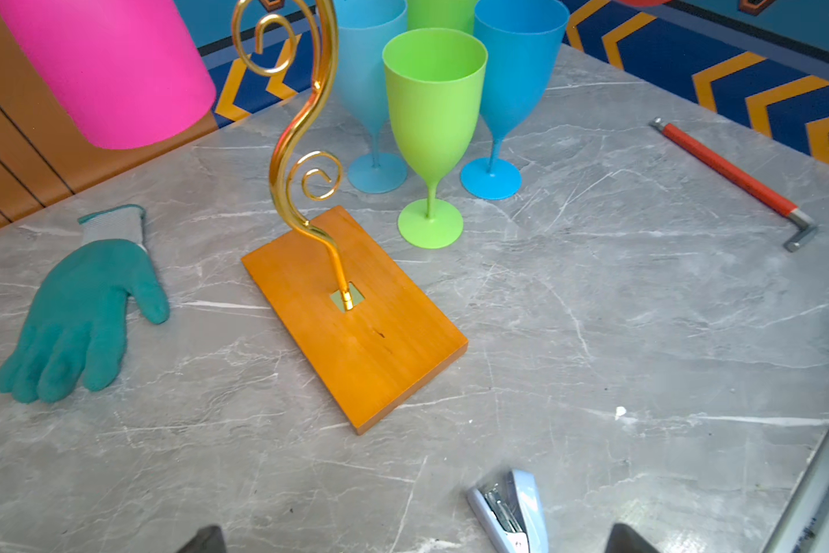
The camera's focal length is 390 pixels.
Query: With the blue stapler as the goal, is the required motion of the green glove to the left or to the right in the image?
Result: Right.
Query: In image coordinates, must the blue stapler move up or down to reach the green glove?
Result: Up.
